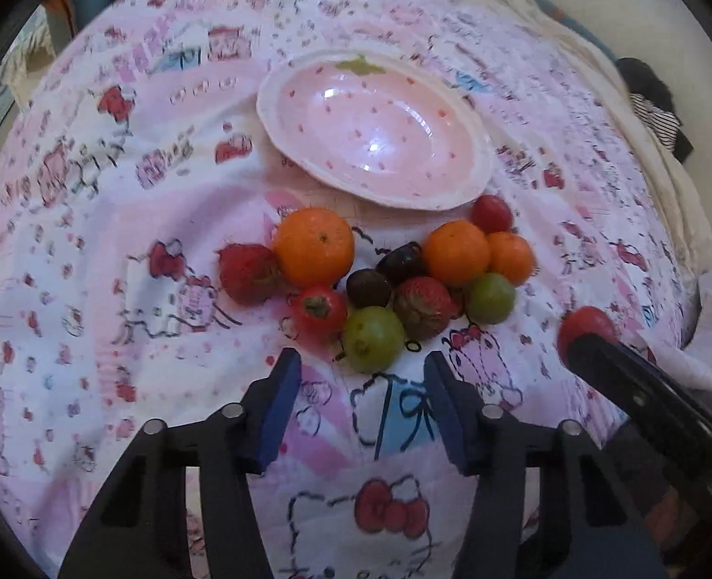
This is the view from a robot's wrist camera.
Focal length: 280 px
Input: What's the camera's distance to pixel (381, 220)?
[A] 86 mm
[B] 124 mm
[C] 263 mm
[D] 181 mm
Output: [D] 181 mm
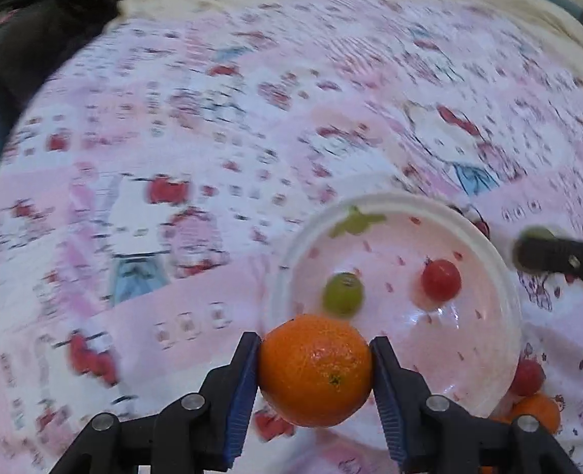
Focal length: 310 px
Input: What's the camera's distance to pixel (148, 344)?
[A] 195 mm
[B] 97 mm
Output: [A] 195 mm
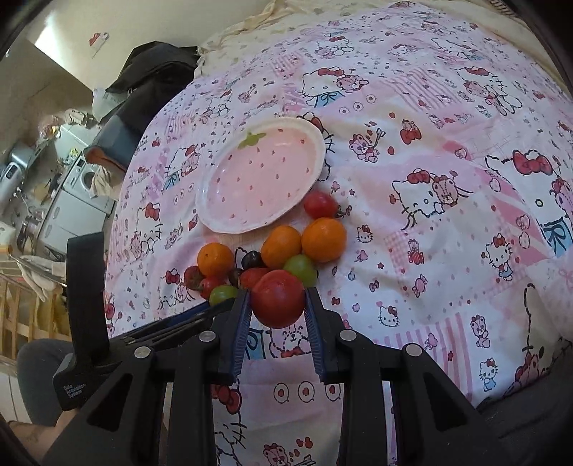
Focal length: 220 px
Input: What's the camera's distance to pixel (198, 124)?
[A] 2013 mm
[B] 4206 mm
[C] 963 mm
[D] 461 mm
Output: [D] 461 mm
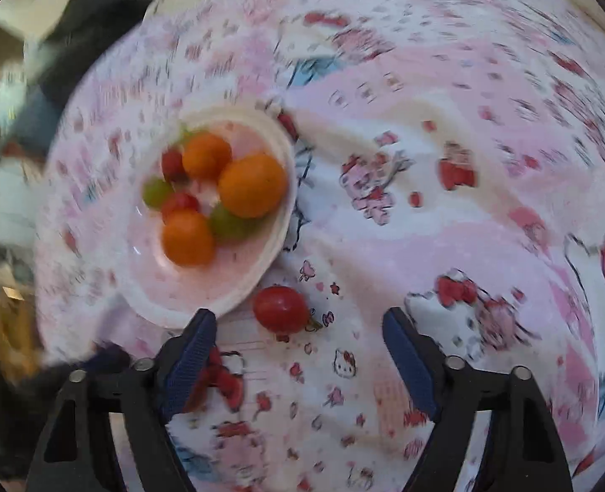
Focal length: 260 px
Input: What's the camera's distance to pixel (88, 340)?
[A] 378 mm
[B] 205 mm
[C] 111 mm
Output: [B] 205 mm
